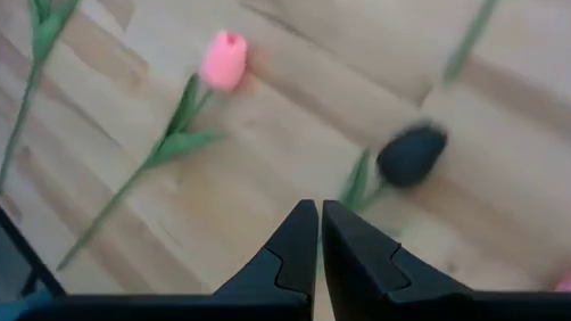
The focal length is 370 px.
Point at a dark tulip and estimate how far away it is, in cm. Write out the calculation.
Pixel: (410, 154)
Edge pixels: (387, 181), (439, 128)
Apparent span = √((439 - 387)² + (181 - 128)²) = 74 px
Real span ≈ 4.7 cm
Distance from the camera = focal length × real span / apparent span = 370 × 4.7 / 74 = 23.5 cm
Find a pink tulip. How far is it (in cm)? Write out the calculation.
Pixel: (225, 62)
Edge pixels: (214, 89), (236, 34)
Apparent span = √((236 - 214)² + (89 - 34)²) = 59 px
Real span ≈ 4.6 cm
Distance from the camera = focal length × real span / apparent span = 370 × 4.6 / 59 = 28.8 cm
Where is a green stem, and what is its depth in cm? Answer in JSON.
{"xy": [35, 70], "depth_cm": 43.6}
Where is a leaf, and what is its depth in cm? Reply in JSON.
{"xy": [182, 142], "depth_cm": 32.7}
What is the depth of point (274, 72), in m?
0.293
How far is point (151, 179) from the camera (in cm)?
35.3
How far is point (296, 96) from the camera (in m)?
0.286
